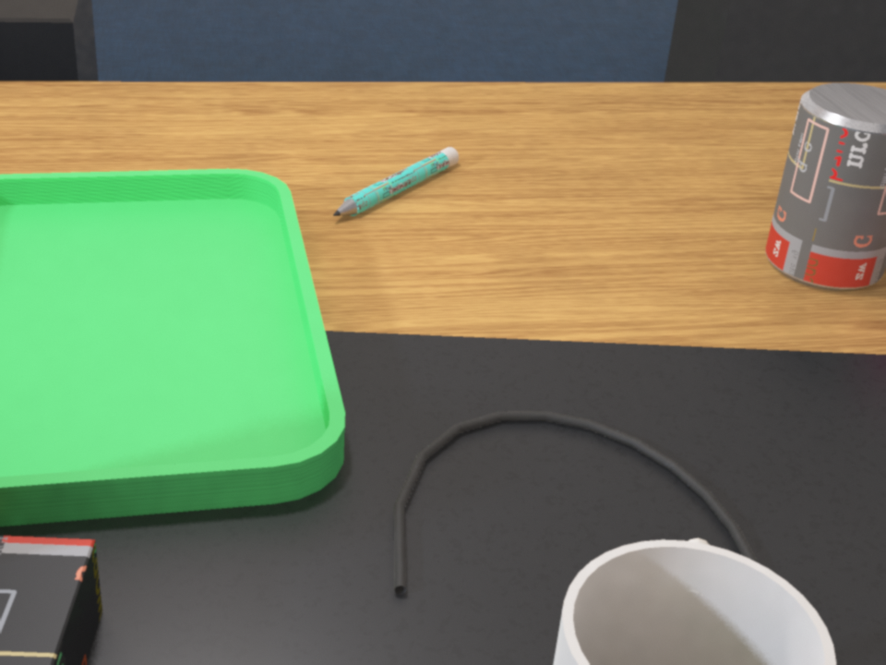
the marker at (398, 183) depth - 81.3 centimeters.
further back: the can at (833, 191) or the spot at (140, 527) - The can at (833, 191).
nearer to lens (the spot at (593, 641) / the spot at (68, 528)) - The spot at (593, 641).
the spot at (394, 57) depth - 317.5 centimeters.
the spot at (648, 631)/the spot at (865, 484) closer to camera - The spot at (648, 631).
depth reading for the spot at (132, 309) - 66.4 centimeters.
